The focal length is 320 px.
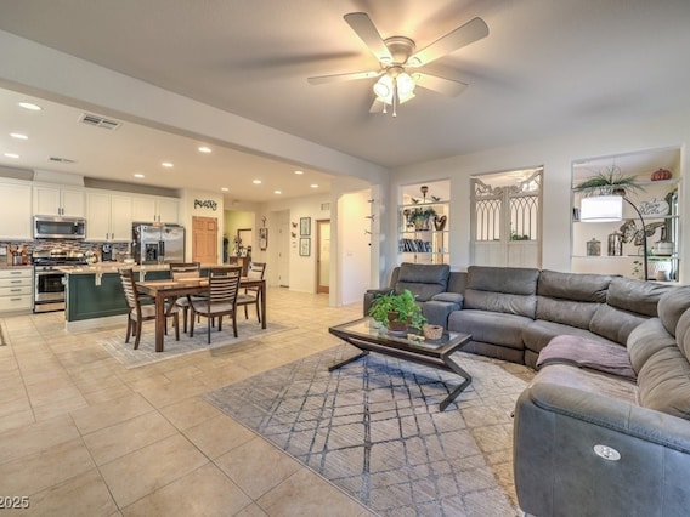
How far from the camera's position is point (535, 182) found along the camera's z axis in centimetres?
445

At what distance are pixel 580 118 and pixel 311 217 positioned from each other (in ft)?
20.1

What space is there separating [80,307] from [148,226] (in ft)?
9.52

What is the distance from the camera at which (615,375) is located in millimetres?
1991

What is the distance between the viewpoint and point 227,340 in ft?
13.3

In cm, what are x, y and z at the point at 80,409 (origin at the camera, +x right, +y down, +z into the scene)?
(-193, 111, 237)

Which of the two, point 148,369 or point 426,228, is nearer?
point 148,369

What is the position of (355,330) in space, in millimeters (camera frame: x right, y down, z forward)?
(98, 669, 2970)

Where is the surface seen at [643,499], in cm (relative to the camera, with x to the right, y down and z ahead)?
(103, 83, 110)

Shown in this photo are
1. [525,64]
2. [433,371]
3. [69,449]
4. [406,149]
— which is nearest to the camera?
[69,449]

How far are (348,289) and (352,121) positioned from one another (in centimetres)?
382

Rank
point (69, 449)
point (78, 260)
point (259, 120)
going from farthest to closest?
point (78, 260) → point (259, 120) → point (69, 449)

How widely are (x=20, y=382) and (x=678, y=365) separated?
4.62 m

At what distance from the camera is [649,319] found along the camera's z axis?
97.9 inches

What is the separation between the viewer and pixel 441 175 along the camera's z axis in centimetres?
513

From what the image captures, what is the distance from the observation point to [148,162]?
5301 millimetres

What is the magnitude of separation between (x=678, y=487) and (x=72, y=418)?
3.26m

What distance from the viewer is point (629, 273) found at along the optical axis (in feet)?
15.4

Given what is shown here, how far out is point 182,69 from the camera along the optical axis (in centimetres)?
261

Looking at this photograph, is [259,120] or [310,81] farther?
[259,120]

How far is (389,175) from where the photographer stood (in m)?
5.86

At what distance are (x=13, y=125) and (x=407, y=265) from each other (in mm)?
5280

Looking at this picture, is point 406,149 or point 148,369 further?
point 406,149
